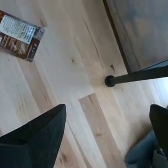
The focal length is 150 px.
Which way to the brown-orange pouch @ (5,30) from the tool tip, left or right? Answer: left
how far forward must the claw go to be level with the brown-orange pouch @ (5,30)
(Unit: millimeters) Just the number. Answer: 223
